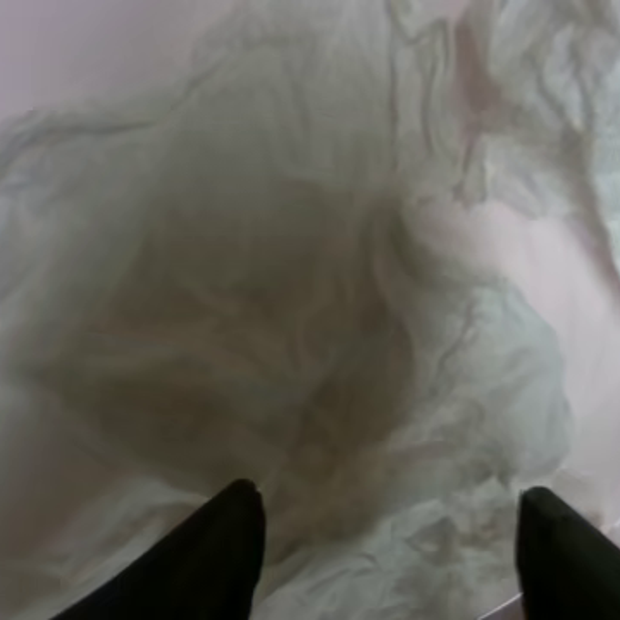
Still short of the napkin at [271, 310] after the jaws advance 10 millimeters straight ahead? yes
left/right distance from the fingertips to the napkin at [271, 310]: 21 millimeters left
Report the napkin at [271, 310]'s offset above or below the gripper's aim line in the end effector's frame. 28 millimeters up
